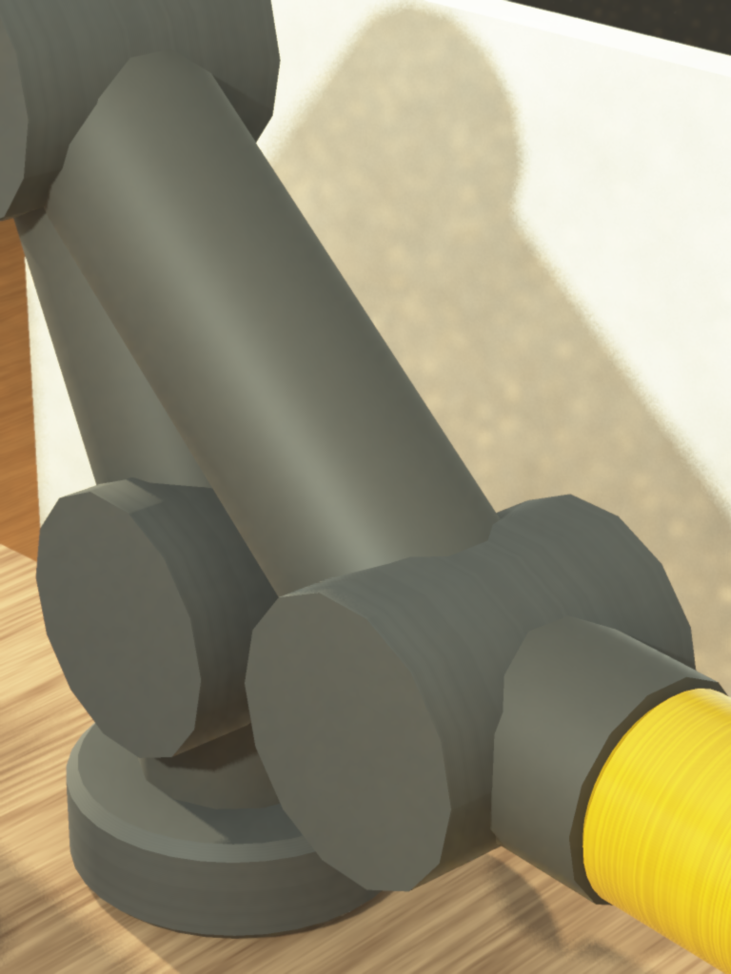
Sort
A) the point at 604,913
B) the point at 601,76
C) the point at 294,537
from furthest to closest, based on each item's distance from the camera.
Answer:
the point at 601,76, the point at 604,913, the point at 294,537

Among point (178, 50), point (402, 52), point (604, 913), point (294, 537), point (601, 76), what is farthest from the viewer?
point (402, 52)

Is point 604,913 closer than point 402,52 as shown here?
Yes

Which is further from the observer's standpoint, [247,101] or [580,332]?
[580,332]

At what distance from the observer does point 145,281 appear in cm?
74.6

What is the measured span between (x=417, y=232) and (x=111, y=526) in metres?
0.280

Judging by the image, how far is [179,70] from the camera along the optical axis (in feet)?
2.522

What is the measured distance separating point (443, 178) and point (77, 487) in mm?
305

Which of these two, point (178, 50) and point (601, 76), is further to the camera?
point (601, 76)

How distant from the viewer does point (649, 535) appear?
977 millimetres

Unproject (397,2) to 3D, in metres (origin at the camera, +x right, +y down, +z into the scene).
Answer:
(0.012, -0.182, 0.980)

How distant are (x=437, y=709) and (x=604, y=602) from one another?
0.215 feet

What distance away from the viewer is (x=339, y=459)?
28.17 inches

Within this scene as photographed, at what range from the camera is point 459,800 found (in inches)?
26.35

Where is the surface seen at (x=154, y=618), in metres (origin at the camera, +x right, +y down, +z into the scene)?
(-0.062, 0.039, 0.769)

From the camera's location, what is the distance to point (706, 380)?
0.934 metres

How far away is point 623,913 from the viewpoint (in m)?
0.824

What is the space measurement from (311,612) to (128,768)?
6.55 inches

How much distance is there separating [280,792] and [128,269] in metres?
0.156

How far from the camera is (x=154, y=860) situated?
800 millimetres

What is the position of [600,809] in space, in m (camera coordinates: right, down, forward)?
(0.059, 0.081, 0.652)

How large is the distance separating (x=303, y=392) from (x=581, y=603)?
0.098m

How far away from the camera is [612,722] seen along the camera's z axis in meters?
0.657
